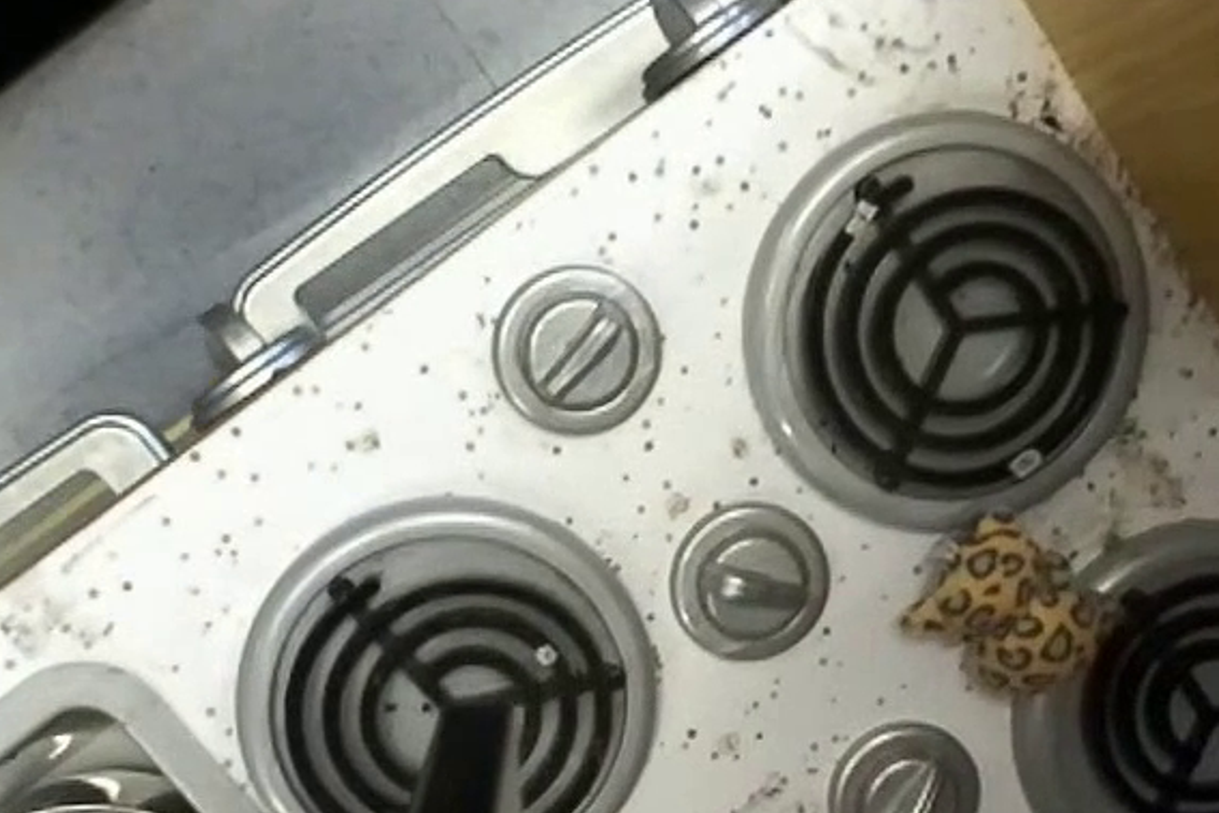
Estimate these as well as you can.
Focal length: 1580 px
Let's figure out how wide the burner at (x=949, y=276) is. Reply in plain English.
About 131 mm across.

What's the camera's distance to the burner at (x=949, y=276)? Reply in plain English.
Depth: 504 mm.

